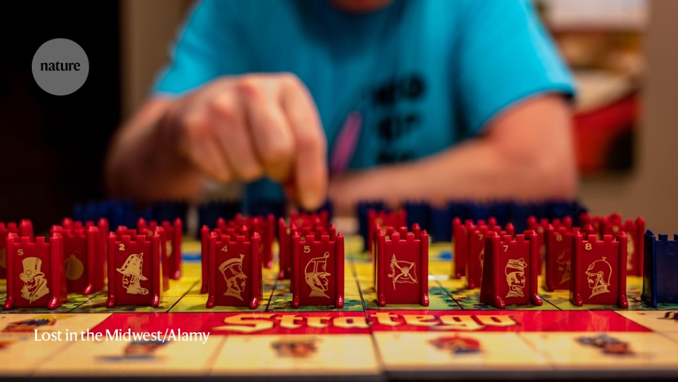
quick check: the red game piece at x=318, y=270 or pixel x=283, y=148 closer to cam?
Answer:
the red game piece at x=318, y=270
How far would I have to move to get from the red game piece at x=318, y=270 to pixel x=283, y=148 in a straight line?
Answer:
10.4 cm
Pixel x=186, y=142 vs pixel x=242, y=301, which is nearer the lens?
Answer:
pixel x=242, y=301
What's the range from the camera to pixel x=439, y=216?
Answer:
43.4 cm
Tell me the distance between pixel x=186, y=142 and pixel x=242, y=301.
Answer:
13.5 cm
